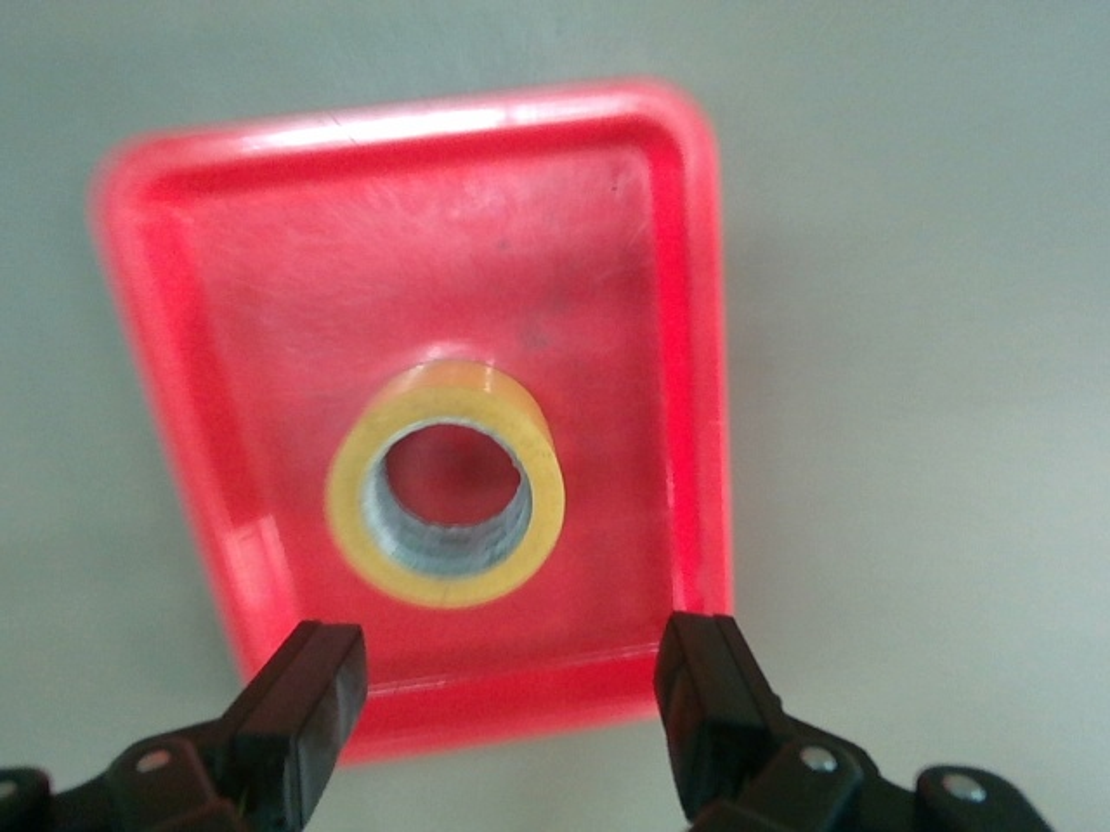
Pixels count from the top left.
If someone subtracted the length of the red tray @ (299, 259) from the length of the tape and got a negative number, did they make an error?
No

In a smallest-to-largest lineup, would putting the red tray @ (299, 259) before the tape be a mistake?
Yes

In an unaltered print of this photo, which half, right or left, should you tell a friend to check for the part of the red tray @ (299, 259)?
Left

